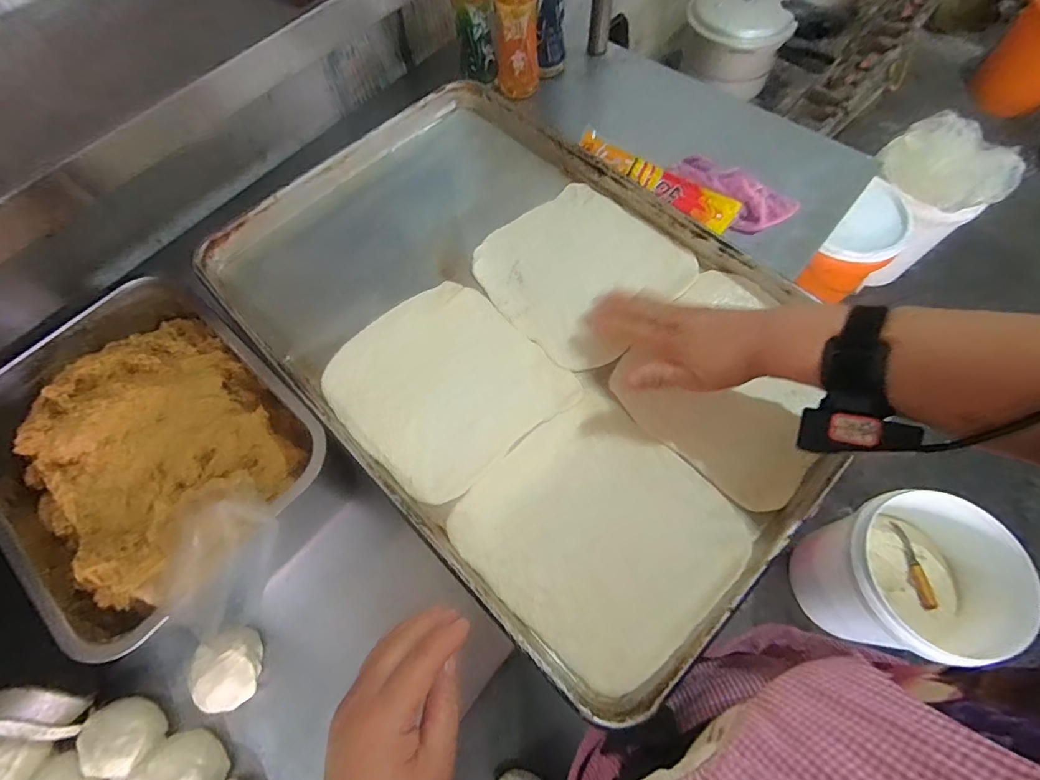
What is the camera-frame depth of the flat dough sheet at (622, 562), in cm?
40.3
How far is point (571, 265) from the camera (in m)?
0.502
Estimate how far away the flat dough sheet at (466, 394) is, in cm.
46.1
